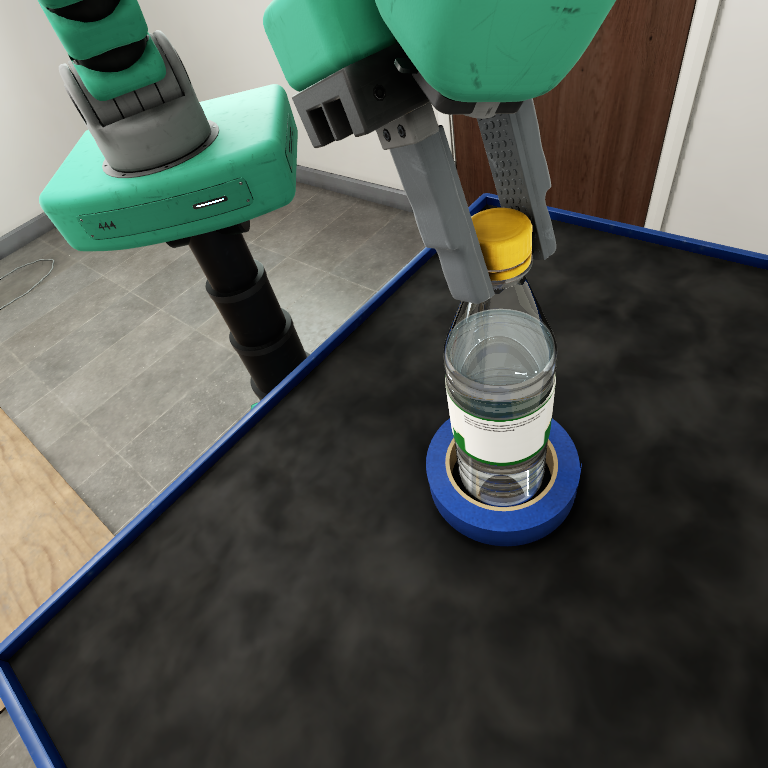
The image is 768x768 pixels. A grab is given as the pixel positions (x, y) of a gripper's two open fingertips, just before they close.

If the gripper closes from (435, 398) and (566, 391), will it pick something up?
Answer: Yes

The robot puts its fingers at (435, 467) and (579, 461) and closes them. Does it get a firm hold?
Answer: No

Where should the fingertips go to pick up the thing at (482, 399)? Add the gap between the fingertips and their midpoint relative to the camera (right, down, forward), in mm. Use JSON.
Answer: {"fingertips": [[429, 390], [572, 388]], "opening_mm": 83, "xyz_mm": [69, 3, 302]}

